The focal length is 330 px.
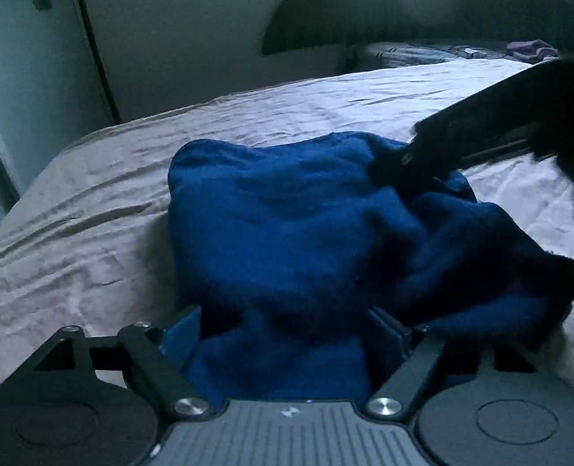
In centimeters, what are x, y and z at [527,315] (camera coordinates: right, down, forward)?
(11.5, 4.0, 12.3)

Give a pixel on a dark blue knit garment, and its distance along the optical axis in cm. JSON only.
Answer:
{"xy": [294, 238], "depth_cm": 19.0}

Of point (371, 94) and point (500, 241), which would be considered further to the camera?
point (371, 94)

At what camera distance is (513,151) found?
11.1cm

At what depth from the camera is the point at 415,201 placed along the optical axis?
0.197 metres

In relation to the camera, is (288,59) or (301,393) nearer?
(301,393)

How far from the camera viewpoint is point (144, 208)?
1.045 feet

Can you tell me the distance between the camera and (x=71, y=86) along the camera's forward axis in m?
1.022

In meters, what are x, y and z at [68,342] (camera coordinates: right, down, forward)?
(-0.064, 0.032, 0.078)

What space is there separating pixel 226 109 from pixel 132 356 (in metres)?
0.551

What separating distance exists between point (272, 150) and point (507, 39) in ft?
6.033

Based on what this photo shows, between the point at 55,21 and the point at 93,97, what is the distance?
1.373 ft

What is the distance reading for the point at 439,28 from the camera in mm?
1258

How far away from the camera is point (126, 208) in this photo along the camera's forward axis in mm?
318

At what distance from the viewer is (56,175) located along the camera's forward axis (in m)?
0.481

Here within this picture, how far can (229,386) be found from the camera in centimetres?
12.8

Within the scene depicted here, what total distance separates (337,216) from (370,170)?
49 mm

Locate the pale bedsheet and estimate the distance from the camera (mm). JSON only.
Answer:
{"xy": [72, 220], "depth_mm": 323}

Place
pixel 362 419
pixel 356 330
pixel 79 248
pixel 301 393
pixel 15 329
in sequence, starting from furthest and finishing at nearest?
pixel 79 248
pixel 15 329
pixel 356 330
pixel 301 393
pixel 362 419
